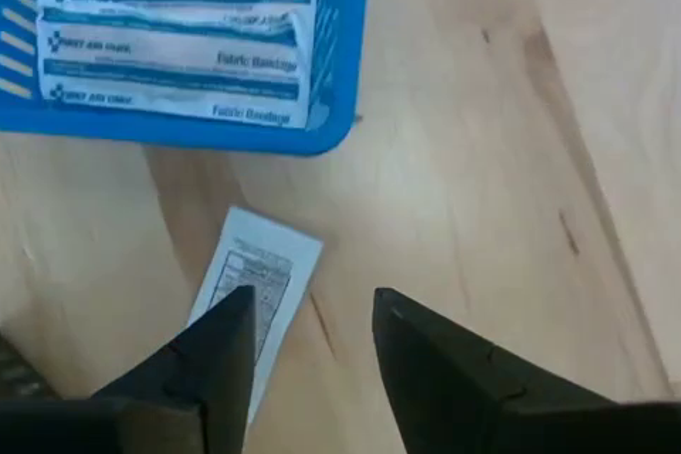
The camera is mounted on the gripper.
Prompt: Left or right of the gripper: the packet @ (270,264)?
Response: left

Prompt: Determine the axial distance between the fingertips and the packet @ (270,264). (in cm)
Response: 4.0

